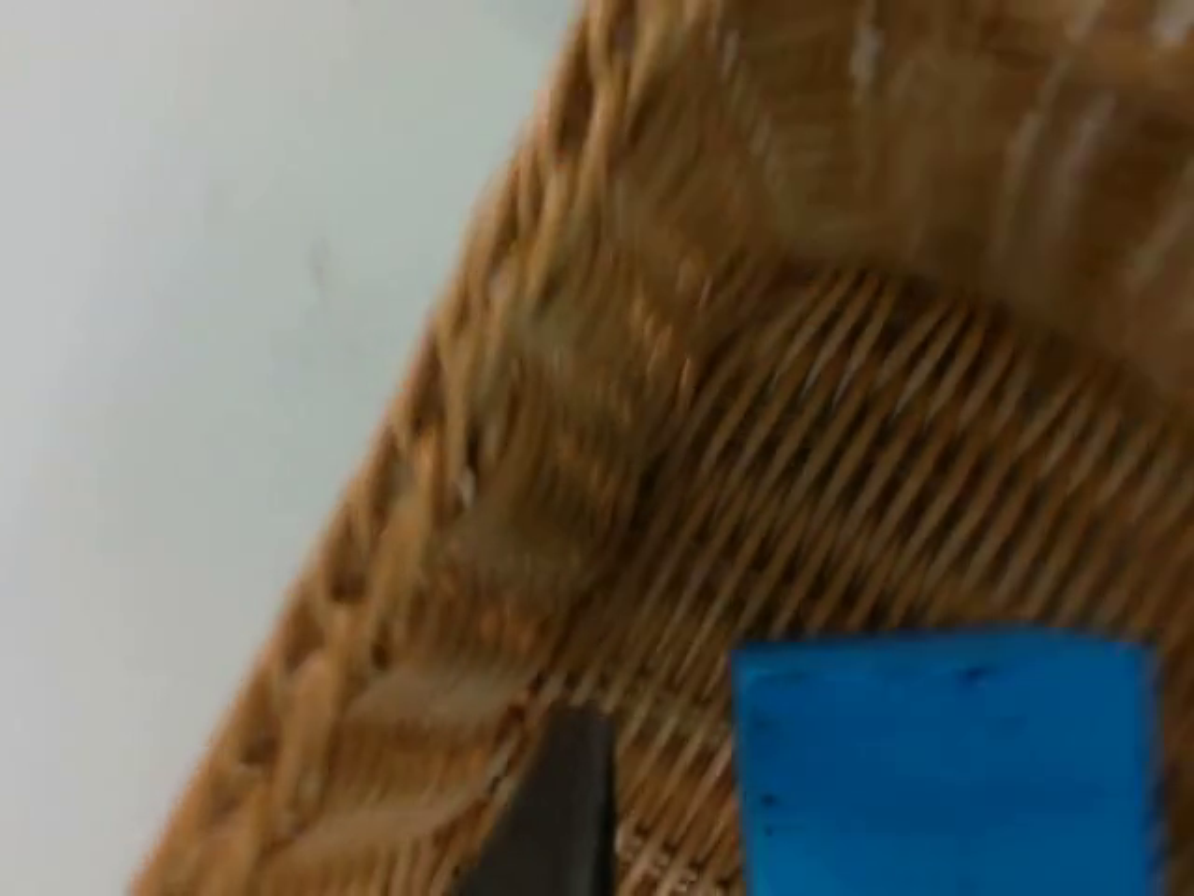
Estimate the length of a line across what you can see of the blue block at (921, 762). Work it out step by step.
Actual span ≈ 5.3 cm
Edge pixels: (735, 762), (1152, 762)
Span in pixels = 1152 − 735 = 417 px
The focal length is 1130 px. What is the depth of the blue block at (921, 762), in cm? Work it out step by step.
Depth = focal length × actual span ÷ span in pixels = 1130 × 5.3 ÷ 417 = 14.4 cm
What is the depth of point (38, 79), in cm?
21.7
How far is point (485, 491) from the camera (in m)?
0.163
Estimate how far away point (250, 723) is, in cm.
15.8
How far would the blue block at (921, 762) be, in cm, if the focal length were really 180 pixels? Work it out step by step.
Depth = focal length × actual span ÷ span in pixels = 180 × 5.3 ÷ 417 = 2.3 cm
